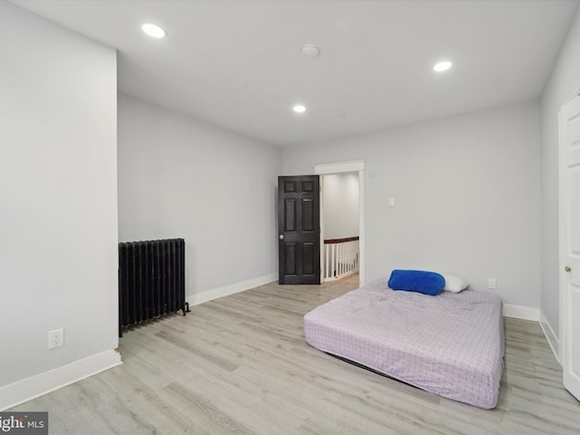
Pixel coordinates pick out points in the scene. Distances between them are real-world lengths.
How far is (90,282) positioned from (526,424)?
3.10 meters

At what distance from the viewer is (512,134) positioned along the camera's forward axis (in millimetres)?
3054

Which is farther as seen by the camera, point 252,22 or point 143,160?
point 143,160

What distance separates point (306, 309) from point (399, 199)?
214cm

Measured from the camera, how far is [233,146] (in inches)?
172

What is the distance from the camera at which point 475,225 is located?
3294mm

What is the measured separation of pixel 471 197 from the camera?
3323 millimetres

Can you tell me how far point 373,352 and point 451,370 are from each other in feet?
1.82

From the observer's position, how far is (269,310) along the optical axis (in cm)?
349

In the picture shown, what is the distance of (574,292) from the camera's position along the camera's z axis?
163 centimetres

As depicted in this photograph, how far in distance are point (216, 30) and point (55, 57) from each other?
1181 mm

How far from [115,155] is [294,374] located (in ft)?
7.59

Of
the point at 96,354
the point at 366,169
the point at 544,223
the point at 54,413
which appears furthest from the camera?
the point at 366,169

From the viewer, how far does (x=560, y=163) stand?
178cm

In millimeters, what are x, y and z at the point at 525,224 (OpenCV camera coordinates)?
(2844, 85, 2984)

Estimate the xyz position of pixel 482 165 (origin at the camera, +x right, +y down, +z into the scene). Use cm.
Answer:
(251, -68, 325)

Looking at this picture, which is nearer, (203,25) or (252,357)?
(203,25)

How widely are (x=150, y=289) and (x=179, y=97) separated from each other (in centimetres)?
226

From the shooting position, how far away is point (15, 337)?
1.82 metres

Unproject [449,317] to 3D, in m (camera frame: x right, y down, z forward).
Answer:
(1.55, 0.97, 2.45)

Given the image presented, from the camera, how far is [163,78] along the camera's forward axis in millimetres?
2700

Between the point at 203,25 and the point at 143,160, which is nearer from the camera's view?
the point at 203,25

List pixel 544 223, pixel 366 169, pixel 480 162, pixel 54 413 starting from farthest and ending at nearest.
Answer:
pixel 366 169 > pixel 480 162 > pixel 544 223 > pixel 54 413
